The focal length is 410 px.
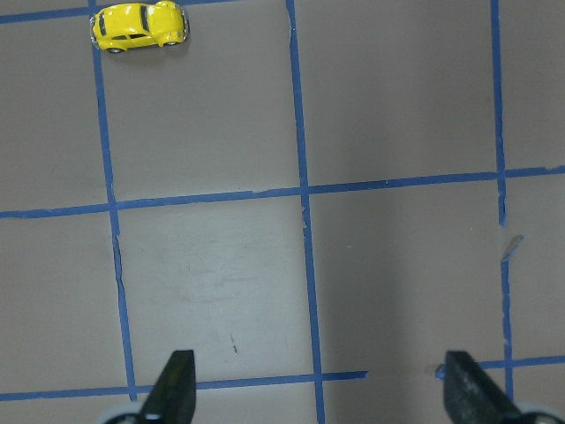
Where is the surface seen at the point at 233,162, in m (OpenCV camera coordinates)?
(-0.066, -0.060, 0.510)

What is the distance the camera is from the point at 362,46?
49.7 cm

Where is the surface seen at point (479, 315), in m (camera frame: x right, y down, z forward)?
(0.245, 0.132, 0.516)

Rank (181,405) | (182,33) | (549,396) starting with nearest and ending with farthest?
1. (181,405)
2. (182,33)
3. (549,396)

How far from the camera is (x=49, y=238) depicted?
1.710 ft

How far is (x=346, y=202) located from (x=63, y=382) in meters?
0.44

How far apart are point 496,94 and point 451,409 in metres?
0.46

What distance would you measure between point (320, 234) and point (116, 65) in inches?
12.96

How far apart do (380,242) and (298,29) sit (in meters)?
0.28

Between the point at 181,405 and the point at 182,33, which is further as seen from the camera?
the point at 182,33

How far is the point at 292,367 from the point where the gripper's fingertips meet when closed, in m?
0.39

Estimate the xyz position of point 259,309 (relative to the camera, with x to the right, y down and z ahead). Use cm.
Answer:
(-3.4, 12.6, 52.2)

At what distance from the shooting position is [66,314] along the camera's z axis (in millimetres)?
527

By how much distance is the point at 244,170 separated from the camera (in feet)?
1.67

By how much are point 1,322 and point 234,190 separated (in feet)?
1.16

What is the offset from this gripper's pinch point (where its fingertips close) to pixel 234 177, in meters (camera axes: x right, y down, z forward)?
(-0.077, -0.101, 0.351)

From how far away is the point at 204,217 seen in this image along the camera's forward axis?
515 millimetres

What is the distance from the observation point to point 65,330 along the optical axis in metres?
0.53

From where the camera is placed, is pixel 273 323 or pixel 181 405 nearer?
pixel 181 405

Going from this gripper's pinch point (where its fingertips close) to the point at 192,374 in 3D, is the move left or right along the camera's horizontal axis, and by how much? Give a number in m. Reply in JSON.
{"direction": "left", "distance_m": 0.044}

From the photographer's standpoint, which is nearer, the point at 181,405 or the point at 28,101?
the point at 181,405

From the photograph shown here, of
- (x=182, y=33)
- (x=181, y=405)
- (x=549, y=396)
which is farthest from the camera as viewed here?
(x=549, y=396)

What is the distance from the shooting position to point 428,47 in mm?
495

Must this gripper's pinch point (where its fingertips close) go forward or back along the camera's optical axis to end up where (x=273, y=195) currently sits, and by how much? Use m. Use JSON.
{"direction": "forward", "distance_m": 0.351}

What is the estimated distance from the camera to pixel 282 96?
503 millimetres

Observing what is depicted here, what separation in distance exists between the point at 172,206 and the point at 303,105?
0.21 metres

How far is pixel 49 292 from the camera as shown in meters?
0.53
